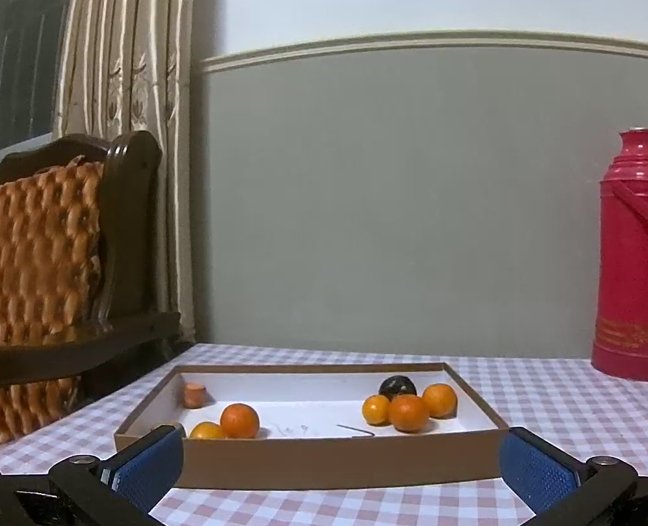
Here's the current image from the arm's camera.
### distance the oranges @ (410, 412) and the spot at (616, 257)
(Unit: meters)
0.406

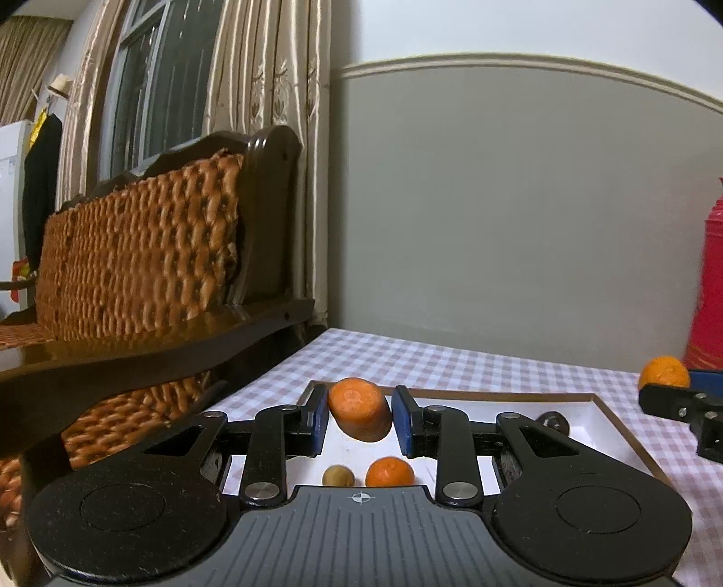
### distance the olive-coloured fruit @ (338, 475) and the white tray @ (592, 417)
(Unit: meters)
0.289

